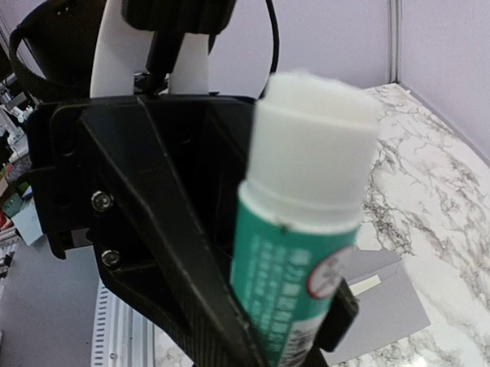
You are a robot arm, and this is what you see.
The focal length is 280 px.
Suppose a sound pulse were emitted from the camera. Which would it hit later, the green-and-white glue stick at <316, 126> or the envelope at <392, 313>? Answer: the envelope
Someone sees this photo directly on a screen. Which half, right or left, should they look at to find the envelope at <392, 313>? Answer: right
A sideways reach starts at the envelope at <392, 313> and ends at the green-and-white glue stick at <316, 126>. Which image direction is that, right or left? Answer: left
If someone denied that the envelope at <392, 313> is farther from the camera than the green-and-white glue stick at <316, 126>, would they be wrong or right? Answer: wrong
